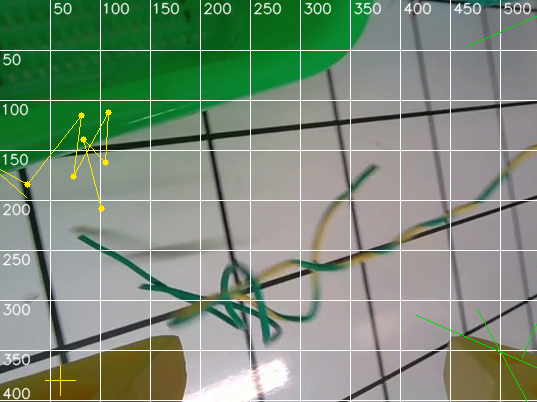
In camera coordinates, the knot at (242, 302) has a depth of 26.6 cm.
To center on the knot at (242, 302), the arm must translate left.
